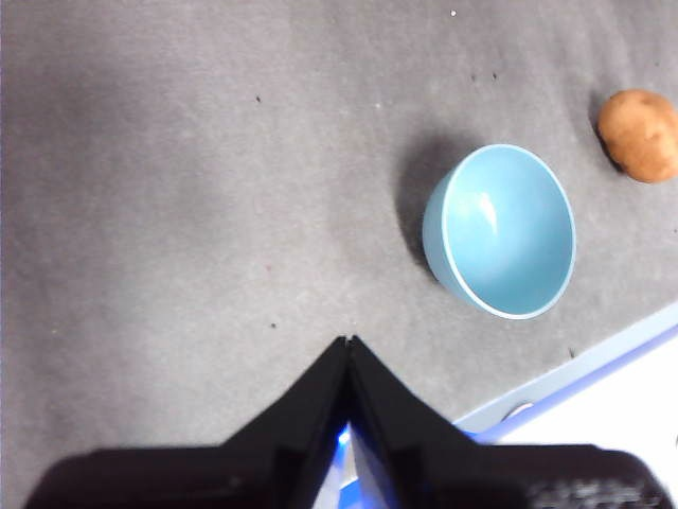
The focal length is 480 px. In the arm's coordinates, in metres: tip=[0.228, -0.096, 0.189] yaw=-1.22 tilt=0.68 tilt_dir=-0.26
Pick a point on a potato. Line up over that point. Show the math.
Potato: pixel (640, 134)
Going straight down, the gripper lands at: (220, 356)
Gap right in the image ~ 0.358 m
Gap up in the image ~ 0.190 m
Image right, in the arm's axes = (cos(yaw), sin(yaw)) = (cos(-1.22), sin(-1.22)) = (0.344, -0.939)
Image up, in the arm's axes = (-sin(yaw), cos(yaw)) = (0.939, 0.344)
Move = gap right * image right + gap up * image up = 0.358 * (0.344, -0.939) + 0.190 * (0.939, 0.344) = (0.302, -0.271) m
Goal = tip + move = (0.228, -0.096) + (0.302, -0.271) = (0.530, -0.367) m
Distance to move = sqrt(0.302**2 + (-0.271)**2) = 0.406 m
Lined up before the move (within 0.02 m)? 0.406 >= 0.02, so no
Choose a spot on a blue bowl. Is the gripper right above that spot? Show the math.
Blue bowl: pixel (501, 229)
Going straight down, the gripper lands at: (220, 356)
Gap right in the image ~ 0.217 m
Gap up in the image ~ 0.095 m
Image right, in the arm's axes = (cos(yaw), sin(yaw)) = (cos(-1.22), sin(-1.22)) = (0.344, -0.939)
Image up, in the arm's axes = (-sin(yaw), cos(yaw)) = (0.939, 0.344)
Move = gap right * image right + gap up * image up = 0.217 * (0.344, -0.939) + 0.095 * (0.939, 0.344) = (0.164, -0.171) m
Goal = tip + move = (0.228, -0.096) + (0.164, -0.171) = (0.392, -0.267) m
Distance to move = sqrt(0.164**2 + (-0.171)**2) = 0.237 m
Lined up (within 0.02 m)? 0.237 >= 0.02, so no
